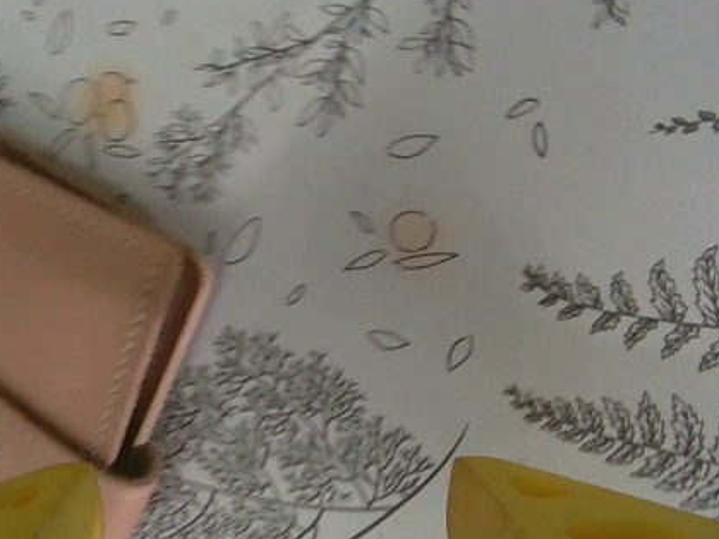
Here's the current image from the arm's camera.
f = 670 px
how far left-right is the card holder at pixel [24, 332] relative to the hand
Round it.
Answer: left: 5 cm
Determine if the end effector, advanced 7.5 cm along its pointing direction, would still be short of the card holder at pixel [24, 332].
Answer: no
